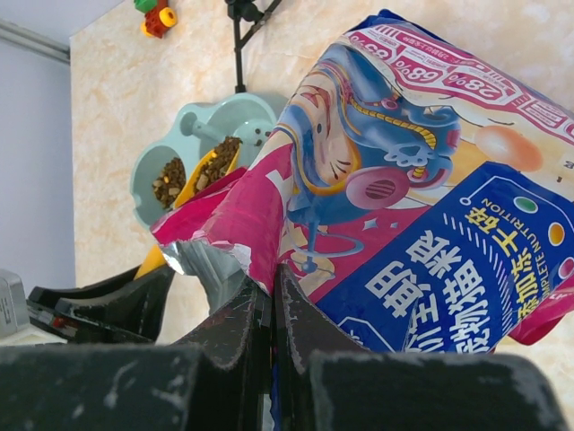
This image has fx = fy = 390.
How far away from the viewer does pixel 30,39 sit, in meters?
Depth: 0.787 m.
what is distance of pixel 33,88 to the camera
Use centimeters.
Depth: 80.2 cm.
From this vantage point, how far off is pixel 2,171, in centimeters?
It's roughly 73.3 cm from the lens.
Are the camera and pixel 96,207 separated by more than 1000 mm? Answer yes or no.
no
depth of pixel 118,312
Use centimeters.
Roughly 35.0 cm from the viewpoint.
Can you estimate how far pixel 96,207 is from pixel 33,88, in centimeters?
They're about 30.9 cm apart.
